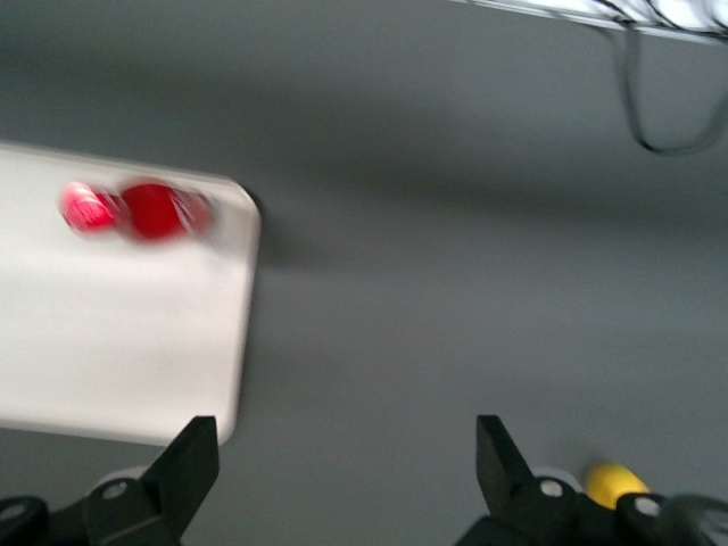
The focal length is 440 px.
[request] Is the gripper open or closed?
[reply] Open
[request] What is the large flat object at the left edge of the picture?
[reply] A white tray
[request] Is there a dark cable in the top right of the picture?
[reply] Yes
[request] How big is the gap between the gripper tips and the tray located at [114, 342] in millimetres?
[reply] Estimated at 369mm.
